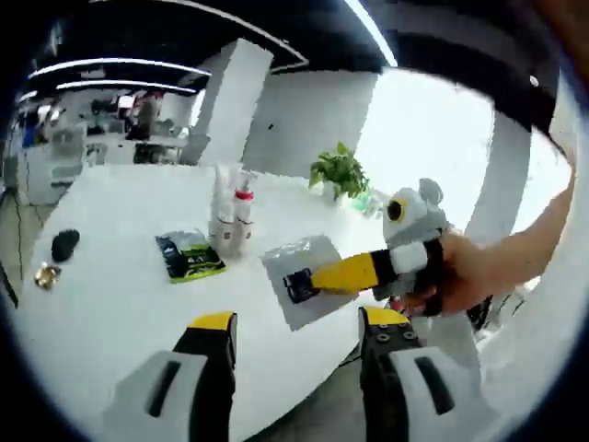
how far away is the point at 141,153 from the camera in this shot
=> 1.77 meters.
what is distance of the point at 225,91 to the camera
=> 2.19 meters.
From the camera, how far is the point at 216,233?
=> 0.36 meters.
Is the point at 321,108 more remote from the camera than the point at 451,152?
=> Yes.
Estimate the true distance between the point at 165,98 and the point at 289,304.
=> 5.96 meters.
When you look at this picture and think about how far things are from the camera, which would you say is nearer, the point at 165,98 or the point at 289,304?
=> The point at 289,304.
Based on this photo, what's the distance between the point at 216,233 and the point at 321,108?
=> 3.00 meters.
